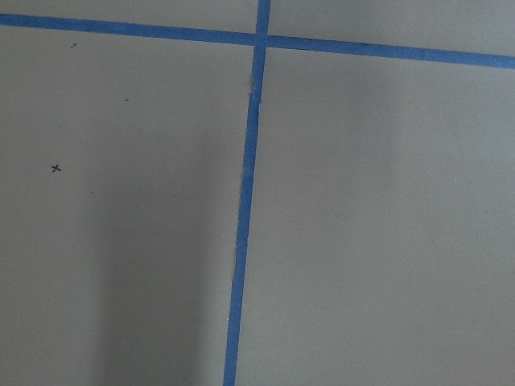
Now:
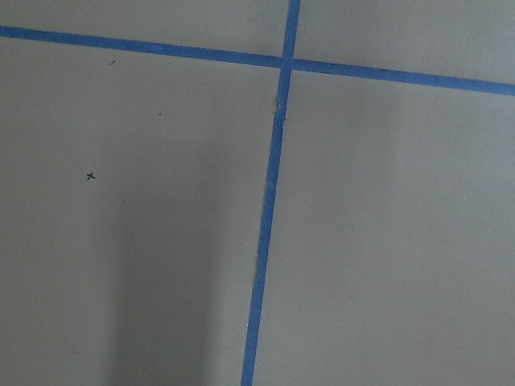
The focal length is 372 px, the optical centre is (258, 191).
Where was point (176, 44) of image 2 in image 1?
[141, 23]
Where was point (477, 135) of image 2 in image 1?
[466, 112]
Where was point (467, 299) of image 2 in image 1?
[458, 285]
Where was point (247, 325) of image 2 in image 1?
[228, 319]
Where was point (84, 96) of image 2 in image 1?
[45, 83]
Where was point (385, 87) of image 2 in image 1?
[367, 63]
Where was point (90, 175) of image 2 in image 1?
[55, 167]
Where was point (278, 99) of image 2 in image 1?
[252, 79]
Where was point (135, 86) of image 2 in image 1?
[99, 70]
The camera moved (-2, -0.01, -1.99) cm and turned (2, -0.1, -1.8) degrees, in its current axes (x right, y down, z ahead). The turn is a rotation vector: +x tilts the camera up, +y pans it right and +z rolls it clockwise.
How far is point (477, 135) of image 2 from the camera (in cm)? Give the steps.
Match in image 1: (466, 112)
Lens distortion: small
Corrected for the turn = (466, 112) rotated by (-2, 0.1, 1.8) degrees = (468, 132)
Parallax in x = 468 - 477 = -9 px, too small to triangulate
Estimated depth ~ 34.5 cm
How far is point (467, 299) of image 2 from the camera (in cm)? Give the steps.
Match in image 1: (458, 285)
Lens distortion: small
Corrected for the turn = (458, 285) rotated by (-2, 0.1, 1.8) degrees = (458, 305)
Parallax in x = 458 - 467 = -9 px, too small to triangulate
Estimated depth ~ 34.5 cm
